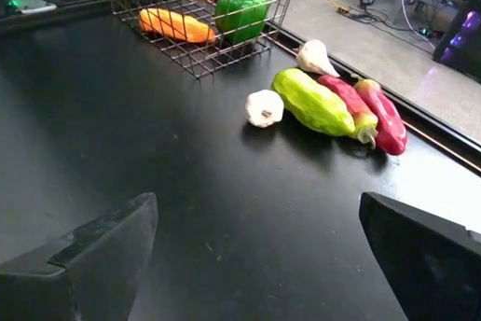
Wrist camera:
Q: Does the white garlic at (264, 106) surpass 2 cm in width?
A: yes
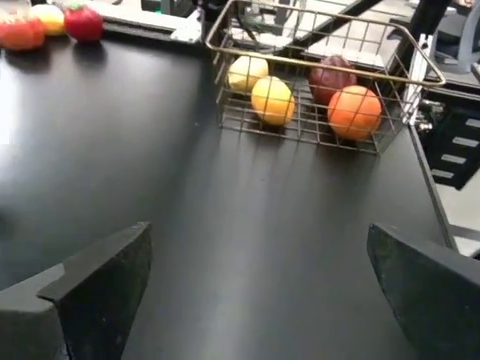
Q: Does the yellow fruit at (271, 98) surpass 2.8 cm in width?
A: yes
